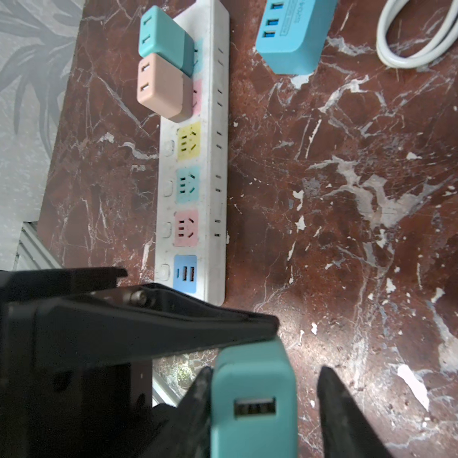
> Which way should a wrist camera swing, left or right, to re-center its view from the white power strip located at [193, 142] to the blue power strip located at [297, 21]? Return JSON.
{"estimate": "right"}
> Would a robot that believes the teal plug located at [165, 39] is further right than the blue power strip located at [297, 21] in this view be mistaken? Return JSON.
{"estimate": "yes"}
> If the gripper were directly over the teal charger located at [254, 379] but should be over the teal plug, which way should it shift to correct the error, left or right? Return JSON.
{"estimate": "left"}
> Which fits the blank to make this true, closer to or farther from: 'the pink charger located at [165, 84] is ___ the camera than the teal charger located at [254, 379]'? Return JSON.
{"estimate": "farther from"}
> Would the camera flash's light be weaker by the time it reached the pink charger located at [165, 84] than at the teal charger located at [254, 379]? Return JSON.
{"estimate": "yes"}
